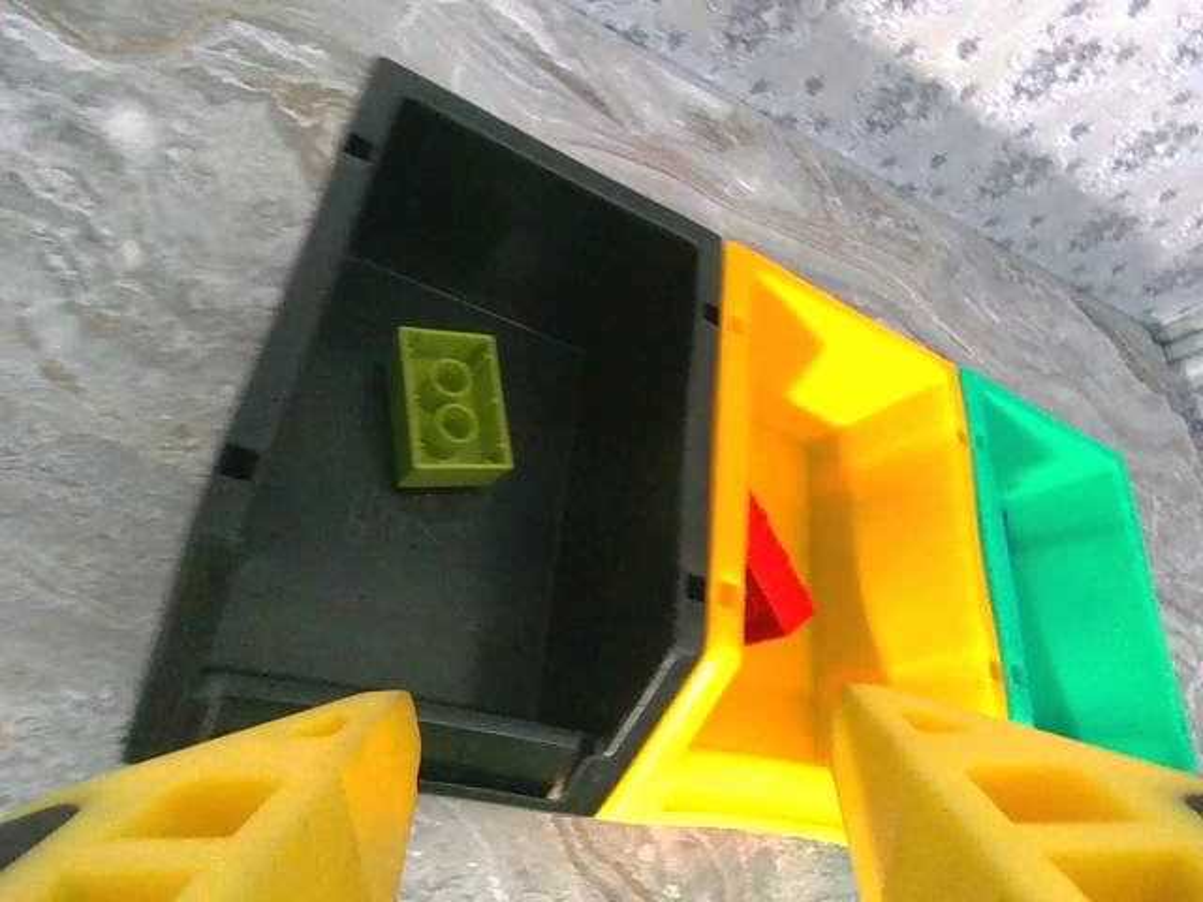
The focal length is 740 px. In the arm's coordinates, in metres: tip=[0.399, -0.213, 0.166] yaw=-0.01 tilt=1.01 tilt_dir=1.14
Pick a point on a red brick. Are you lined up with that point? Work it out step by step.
Red brick: pixel (771, 592)
Where the gripper would land if it went straight down: (339, 767)
Error right in the picture ≈ 0.132 m
Error up in the picture ≈ 0.059 m
Picture right, in the arm's axes = (cos(yaw), sin(yaw)) = (cos(-0.01), sin(-0.01)) = (1.000, -0.010)
Picture up, in the arm's axes = (-sin(yaw), cos(yaw)) = (0.010, 1.000)
Move = error right × picture right + error up × picture up = 0.132 × (1.000, -0.010) + 0.059 × (0.010, 1.000) = (0.133, 0.058) m
Target = tip + move = (0.399, -0.213) + (0.133, 0.058) = (0.532, -0.155) m
Distance to move = √(0.133² + 0.058²) = 0.145 m
Lined up (within 0.02 m)? 0.145 ≥ 0.02, so no
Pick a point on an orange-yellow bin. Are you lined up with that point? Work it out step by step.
Orange-yellow bin: pixel (903, 545)
Where the gripper would land if it went straight down: (339, 767)
Error right in the picture ≈ 0.185 m
Error up in the picture ≈ 0.081 m
Picture right, in the arm's axes = (cos(yaw), sin(yaw)) = (cos(-0.01), sin(-0.01)) = (1.000, -0.010)
Picture up, in the arm's axes = (-sin(yaw), cos(yaw)) = (0.010, 1.000)
Move = error right × picture right + error up × picture up = 0.185 × (1.000, -0.010) + 0.081 × (0.010, 1.000) = (0.186, 0.079) m
Target = tip + move = (0.399, -0.213) + (0.186, 0.079) = (0.585, -0.134) m
Distance to move = √(0.186² + 0.079²) = 0.202 m
Lined up (within 0.02 m)? 0.202 ≥ 0.02, so no
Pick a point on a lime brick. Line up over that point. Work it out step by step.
Lime brick: pixel (448, 406)
Where the gripper would land if it went straight down: (339, 767)
Error right in the picture ≈ 0.012 m
Error up in the picture ≈ 0.106 m
Picture right, in the arm's axes = (cos(yaw), sin(yaw)) = (cos(-0.01), sin(-0.01)) = (1.000, -0.010)
Picture up, in the arm's axes = (-sin(yaw), cos(yaw)) = (0.010, 1.000)
Move = error right × picture right + error up × picture up = 0.012 × (1.000, -0.010) + 0.106 × (0.010, 1.000) = (0.013, 0.106) m
Target = tip + move = (0.399, -0.213) + (0.013, 0.106) = (0.412, -0.107) m
Distance to move = √(0.013² + 0.106²) = 0.107 m
Lined up already (within 0.02 m)? 0.107 ≥ 0.02, so no
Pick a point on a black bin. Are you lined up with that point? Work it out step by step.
Black bin: pixel (583, 470)
Where the gripper would land if it went straight down: (339, 767)
Error right in the picture ≈ 0.067 m
Error up in the picture ≈ 0.101 m
Picture right, in the arm's axes = (cos(yaw), sin(yaw)) = (cos(-0.01), sin(-0.01)) = (1.000, -0.010)
Picture up, in the arm's axes = (-sin(yaw), cos(yaw)) = (0.010, 1.000)
Move = error right × picture right + error up × picture up = 0.067 × (1.000, -0.010) + 0.101 × (0.010, 1.000) = (0.068, 0.100) m
Target = tip + move = (0.399, -0.213) + (0.068, 0.100) = (0.467, -0.113) m
Distance to move = √(0.068² + 0.100²) = 0.121 m
Lined up (within 0.02 m)? 0.121 ≥ 0.02, so no
